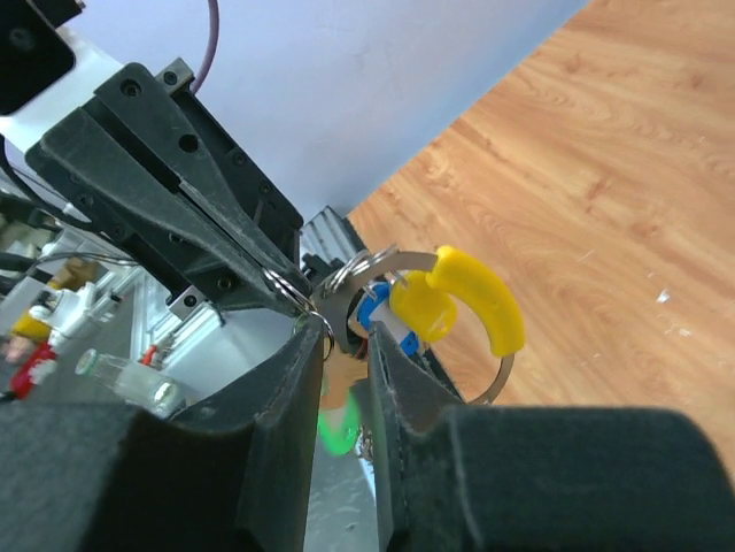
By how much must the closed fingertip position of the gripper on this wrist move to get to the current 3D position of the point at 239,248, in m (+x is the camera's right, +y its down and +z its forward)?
(-0.037, -0.028, 0.008)

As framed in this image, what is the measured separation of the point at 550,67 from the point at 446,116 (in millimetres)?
199

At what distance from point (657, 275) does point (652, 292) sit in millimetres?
21

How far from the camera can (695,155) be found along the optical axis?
499 millimetres

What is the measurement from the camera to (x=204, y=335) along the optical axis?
906 millimetres

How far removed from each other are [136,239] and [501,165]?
0.580m

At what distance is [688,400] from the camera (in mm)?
385

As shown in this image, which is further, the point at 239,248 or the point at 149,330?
the point at 149,330

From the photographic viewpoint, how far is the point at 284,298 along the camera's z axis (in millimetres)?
152

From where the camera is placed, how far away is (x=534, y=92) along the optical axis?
71.2cm

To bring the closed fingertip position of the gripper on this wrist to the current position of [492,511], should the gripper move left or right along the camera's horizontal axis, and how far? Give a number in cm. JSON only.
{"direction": "right", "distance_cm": 1.6}

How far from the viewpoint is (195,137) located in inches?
6.95

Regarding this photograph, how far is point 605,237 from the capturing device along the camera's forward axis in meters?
0.511

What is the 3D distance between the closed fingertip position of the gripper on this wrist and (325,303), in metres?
0.012

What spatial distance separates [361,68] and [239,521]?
2.581 ft

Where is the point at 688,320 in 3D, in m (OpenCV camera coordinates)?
(0.307, 0.044, 0.418)

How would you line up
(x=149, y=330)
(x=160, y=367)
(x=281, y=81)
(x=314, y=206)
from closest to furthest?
(x=281, y=81) → (x=314, y=206) → (x=160, y=367) → (x=149, y=330)

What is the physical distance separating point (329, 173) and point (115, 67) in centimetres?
65.9

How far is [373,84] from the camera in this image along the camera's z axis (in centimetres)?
77.4

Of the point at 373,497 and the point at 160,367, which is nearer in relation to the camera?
the point at 373,497

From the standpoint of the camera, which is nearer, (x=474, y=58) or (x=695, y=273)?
(x=695, y=273)

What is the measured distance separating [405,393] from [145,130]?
151 mm

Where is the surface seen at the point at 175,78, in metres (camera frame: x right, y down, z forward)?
(-0.083, -0.085, 0.195)

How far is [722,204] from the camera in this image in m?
0.455

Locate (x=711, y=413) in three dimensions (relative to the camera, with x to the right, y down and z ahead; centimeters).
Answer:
(29.2, 11.8, 37.2)

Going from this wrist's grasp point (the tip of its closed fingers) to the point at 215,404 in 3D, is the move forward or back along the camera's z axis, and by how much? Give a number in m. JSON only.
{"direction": "back", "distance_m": 0.070}

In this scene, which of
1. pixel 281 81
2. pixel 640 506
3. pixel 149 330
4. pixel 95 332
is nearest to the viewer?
pixel 640 506
